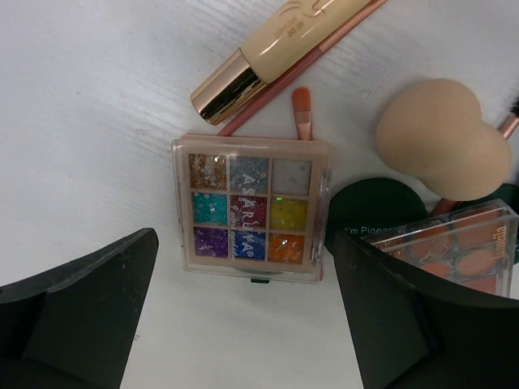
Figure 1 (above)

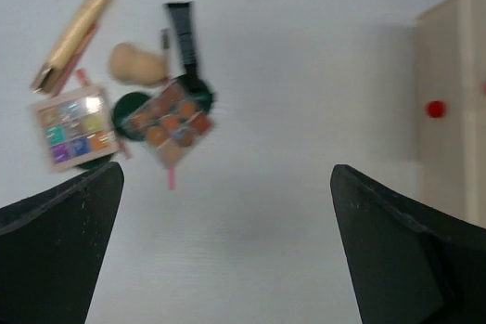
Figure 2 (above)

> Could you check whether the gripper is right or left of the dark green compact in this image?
right
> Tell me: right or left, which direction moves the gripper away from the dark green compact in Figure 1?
left
